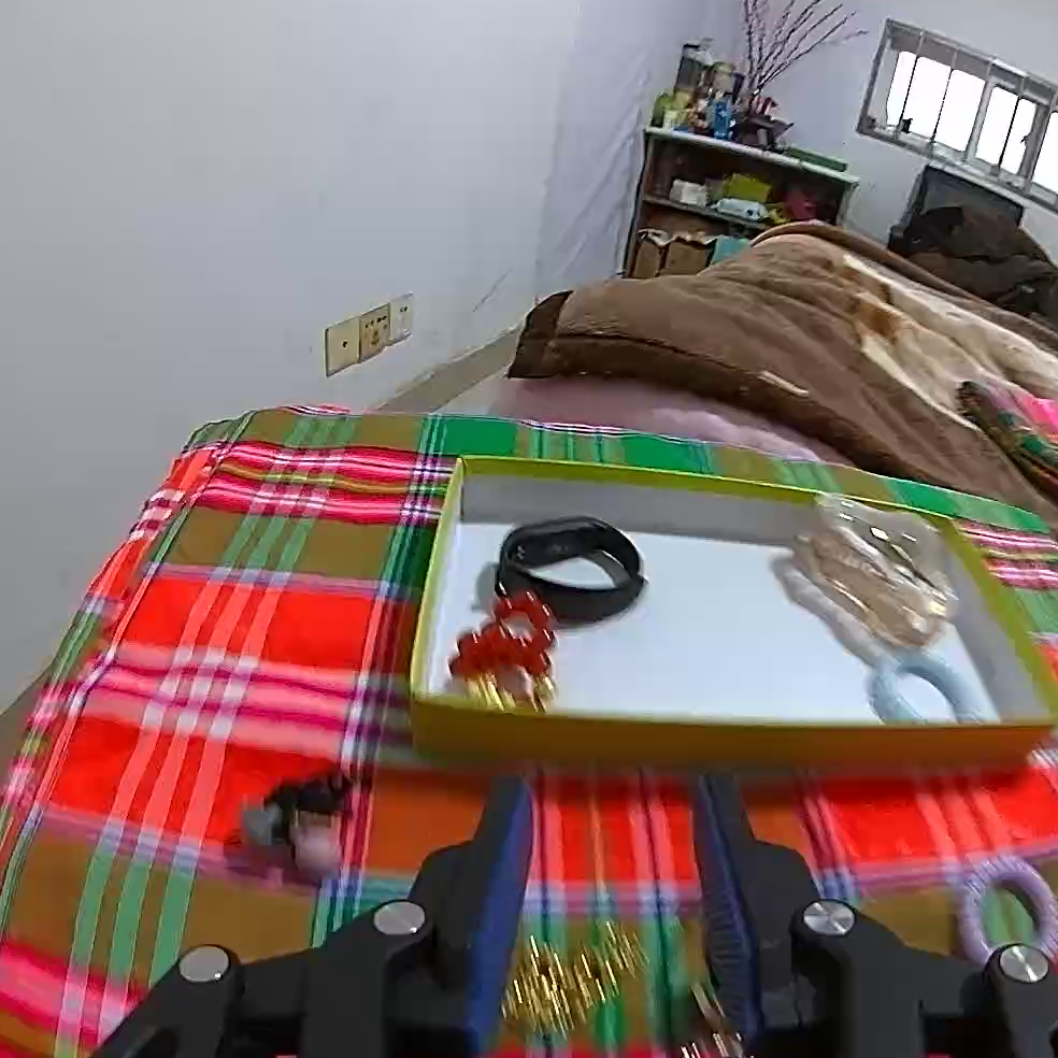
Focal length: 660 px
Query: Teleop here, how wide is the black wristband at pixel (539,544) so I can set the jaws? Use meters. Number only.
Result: 0.067
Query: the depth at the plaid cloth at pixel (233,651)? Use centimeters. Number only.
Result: 23.6
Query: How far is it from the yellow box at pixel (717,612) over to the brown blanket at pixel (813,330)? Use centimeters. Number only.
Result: 46.8
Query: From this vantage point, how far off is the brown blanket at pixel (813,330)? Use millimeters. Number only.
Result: 622
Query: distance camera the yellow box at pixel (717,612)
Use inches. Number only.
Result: 11.9
